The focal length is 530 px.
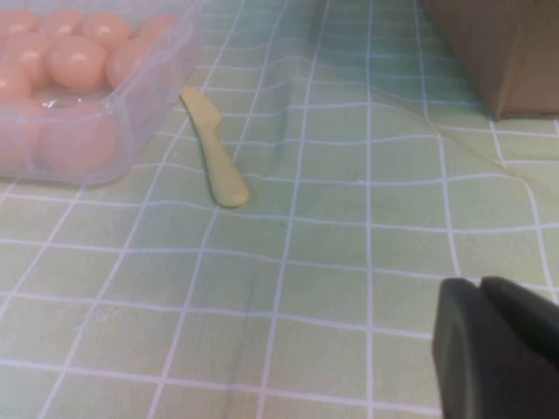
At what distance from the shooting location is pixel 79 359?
254 millimetres

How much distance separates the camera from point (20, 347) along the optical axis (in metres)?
0.261

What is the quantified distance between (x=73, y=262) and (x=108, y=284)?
29mm

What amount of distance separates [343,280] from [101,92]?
0.265 metres

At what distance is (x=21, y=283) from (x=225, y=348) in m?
0.125

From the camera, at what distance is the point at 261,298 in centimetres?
27.4

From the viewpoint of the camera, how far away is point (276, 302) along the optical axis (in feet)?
0.891

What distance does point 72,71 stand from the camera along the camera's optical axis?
40.9 cm

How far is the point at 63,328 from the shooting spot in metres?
0.268

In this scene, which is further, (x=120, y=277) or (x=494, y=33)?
(x=494, y=33)

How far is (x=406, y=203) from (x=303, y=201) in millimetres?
62

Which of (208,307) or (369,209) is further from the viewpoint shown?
(369,209)

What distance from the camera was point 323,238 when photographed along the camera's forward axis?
30.3 centimetres

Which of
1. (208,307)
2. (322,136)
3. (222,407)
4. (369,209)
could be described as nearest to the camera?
(222,407)

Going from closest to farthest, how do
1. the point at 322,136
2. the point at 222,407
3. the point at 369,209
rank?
the point at 222,407 → the point at 369,209 → the point at 322,136

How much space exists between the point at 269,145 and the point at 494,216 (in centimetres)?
15.5

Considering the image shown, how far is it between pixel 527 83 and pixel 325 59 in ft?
0.544

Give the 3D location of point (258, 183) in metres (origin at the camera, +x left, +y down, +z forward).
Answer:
(0.009, -0.021, 0.343)

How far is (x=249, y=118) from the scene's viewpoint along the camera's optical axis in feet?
1.324

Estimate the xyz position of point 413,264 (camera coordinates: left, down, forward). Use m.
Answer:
(-0.076, 0.027, 0.285)

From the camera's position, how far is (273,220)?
31.7cm

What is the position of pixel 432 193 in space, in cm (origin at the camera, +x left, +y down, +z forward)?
(-9.8, -1.4, 32.5)

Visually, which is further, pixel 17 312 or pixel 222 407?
pixel 17 312
